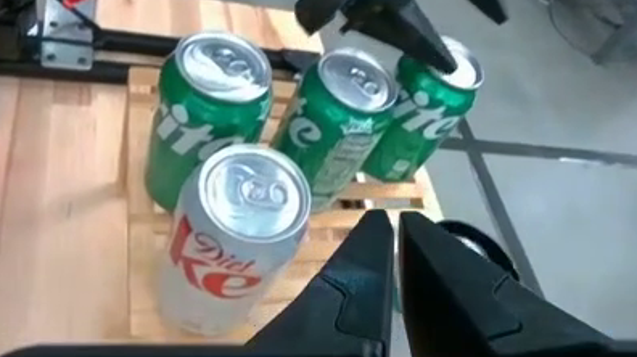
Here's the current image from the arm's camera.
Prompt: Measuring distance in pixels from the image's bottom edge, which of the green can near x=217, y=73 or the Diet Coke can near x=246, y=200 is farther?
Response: The green can

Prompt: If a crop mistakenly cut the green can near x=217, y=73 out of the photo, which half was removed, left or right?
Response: Left

